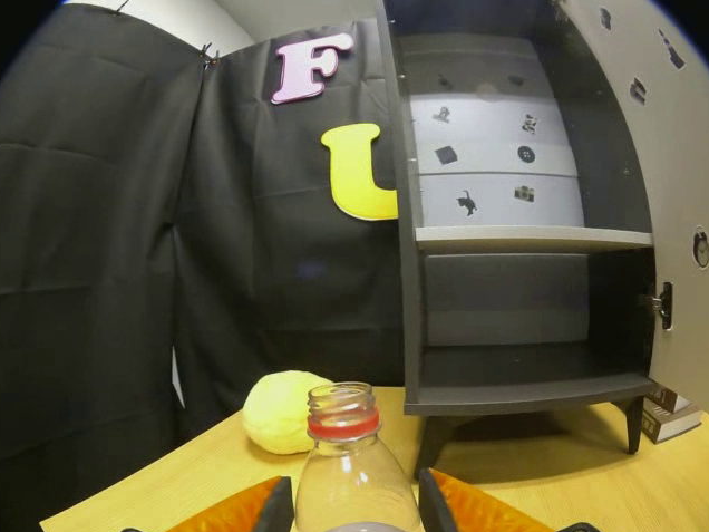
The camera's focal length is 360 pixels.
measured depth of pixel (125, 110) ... 92.9 centimeters
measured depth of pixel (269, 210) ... 97.4 centimeters
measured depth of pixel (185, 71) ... 119.9 centimeters
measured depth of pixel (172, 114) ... 113.6 centimeters
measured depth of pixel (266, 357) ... 97.5 centimeters
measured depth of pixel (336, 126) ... 97.0 centimeters
